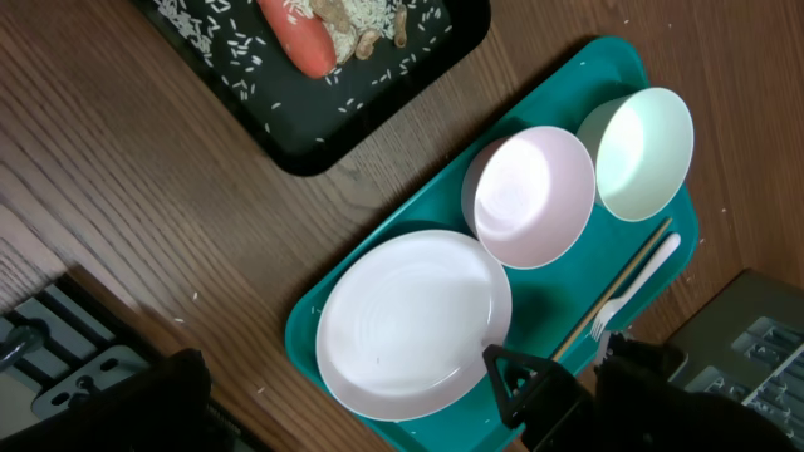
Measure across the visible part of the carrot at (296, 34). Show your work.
Actual span ≈ 3.0 cm
Edge pixels: (280, 44), (321, 21)
Span in the image = √((321 - 280)² + (44 - 21)²) = 47 px
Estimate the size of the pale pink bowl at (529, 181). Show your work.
Actual span ≈ 11.6 cm
Edge pixels: (479, 238), (585, 150)
Span in the image = √((585 - 479)² + (238 - 150)²) = 138 px
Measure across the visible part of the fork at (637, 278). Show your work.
Actual span ≈ 15.5 cm
Edge pixels: (590, 334), (677, 233)
Span in the image = √((677 - 590)² + (334 - 233)²) = 133 px
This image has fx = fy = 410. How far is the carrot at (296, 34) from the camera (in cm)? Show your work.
Depth = focal length × actual span / span in the image = 410 × 3.0 / 47 = 26.2 cm
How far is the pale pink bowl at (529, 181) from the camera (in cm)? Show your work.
Depth = focal length × actual span / span in the image = 410 × 11.6 / 138 = 34.5 cm
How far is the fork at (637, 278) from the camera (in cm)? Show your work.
Depth = focal length × actual span / span in the image = 410 × 15.5 / 133 = 47.8 cm
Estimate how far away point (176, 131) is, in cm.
27.2
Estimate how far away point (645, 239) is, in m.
0.47
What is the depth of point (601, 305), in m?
0.46
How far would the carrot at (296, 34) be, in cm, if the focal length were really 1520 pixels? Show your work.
Depth = focal length × actual span / span in the image = 1520 × 3.0 / 47 = 97.0 cm
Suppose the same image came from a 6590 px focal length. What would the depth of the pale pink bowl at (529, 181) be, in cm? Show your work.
Depth = focal length × actual span / span in the image = 6590 × 11.6 / 138 = 553.9 cm
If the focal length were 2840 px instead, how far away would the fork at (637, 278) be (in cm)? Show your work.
Depth = focal length × actual span / span in the image = 2840 × 15.5 / 133 = 331.0 cm
